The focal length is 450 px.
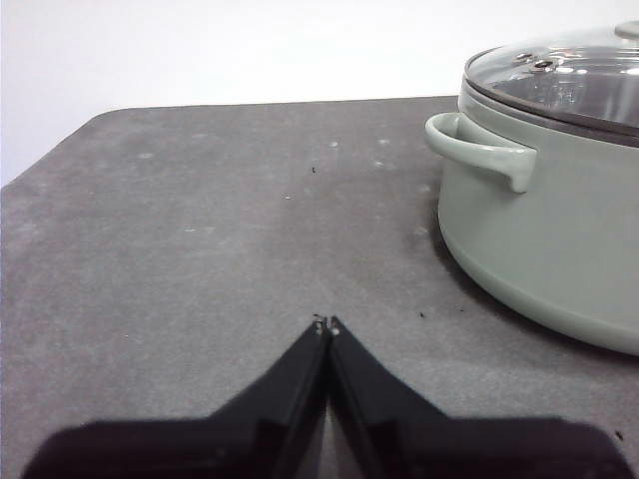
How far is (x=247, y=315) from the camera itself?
315 mm

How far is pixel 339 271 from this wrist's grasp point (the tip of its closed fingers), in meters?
0.223

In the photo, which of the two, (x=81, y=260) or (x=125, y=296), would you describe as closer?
(x=125, y=296)

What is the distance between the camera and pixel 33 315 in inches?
12.71

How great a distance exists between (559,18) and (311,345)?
805mm

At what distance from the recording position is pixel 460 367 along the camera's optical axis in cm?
27.1

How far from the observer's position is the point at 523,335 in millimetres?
290

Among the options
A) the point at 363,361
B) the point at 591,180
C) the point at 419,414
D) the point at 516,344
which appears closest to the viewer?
the point at 419,414

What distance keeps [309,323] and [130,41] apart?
62.0 cm

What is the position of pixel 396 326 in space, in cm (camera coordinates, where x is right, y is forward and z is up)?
(4.7, 30.2, -5.8)

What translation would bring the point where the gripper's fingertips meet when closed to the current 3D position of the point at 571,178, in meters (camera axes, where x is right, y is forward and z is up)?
(0.121, 0.092, 0.058)

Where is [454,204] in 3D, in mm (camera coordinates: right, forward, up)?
(88, 312, 25)

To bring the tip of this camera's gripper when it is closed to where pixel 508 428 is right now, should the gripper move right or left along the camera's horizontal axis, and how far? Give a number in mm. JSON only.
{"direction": "right", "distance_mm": 22}

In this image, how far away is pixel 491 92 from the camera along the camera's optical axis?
258 millimetres

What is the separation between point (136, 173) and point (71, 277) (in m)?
0.206

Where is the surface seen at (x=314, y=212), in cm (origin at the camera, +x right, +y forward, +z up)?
(-1.3, 44.0, 2.7)

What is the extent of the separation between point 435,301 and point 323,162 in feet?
0.895

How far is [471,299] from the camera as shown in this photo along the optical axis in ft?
1.056

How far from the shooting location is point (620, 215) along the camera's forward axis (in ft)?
0.711

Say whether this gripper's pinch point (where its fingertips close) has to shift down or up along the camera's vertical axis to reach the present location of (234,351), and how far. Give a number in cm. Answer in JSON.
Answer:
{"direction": "down", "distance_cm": 4.4}

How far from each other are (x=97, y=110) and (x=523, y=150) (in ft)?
2.416

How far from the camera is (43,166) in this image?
1.847 ft

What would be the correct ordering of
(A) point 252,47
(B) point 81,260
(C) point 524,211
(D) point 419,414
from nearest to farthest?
(D) point 419,414, (C) point 524,211, (B) point 81,260, (A) point 252,47

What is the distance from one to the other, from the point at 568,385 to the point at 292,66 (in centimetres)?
64.3

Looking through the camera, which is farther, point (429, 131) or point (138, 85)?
point (138, 85)

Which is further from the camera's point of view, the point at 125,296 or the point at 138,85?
the point at 138,85

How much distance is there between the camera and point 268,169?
53.2cm
